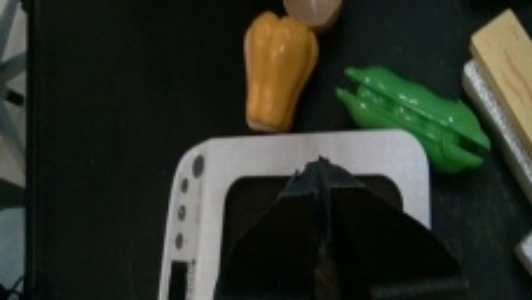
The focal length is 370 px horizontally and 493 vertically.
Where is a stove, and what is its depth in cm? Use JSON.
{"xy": [202, 214], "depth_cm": 26.2}
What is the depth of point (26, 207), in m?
0.36
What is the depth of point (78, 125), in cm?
35.5
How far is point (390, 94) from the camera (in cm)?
23.3
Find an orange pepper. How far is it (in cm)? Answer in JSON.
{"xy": [280, 69], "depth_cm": 24.9}
